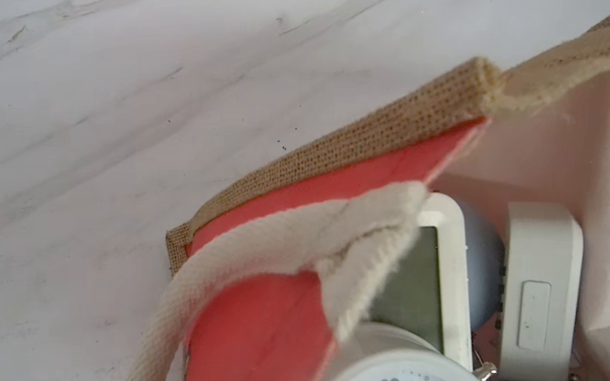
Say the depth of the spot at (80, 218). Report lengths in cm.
31.0 cm
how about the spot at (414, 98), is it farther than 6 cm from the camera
yes
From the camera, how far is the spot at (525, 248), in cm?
21.5 cm
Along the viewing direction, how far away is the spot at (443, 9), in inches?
21.5 in
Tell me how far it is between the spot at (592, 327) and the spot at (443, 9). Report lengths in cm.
40.6 cm
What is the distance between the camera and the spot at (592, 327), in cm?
22.0 cm
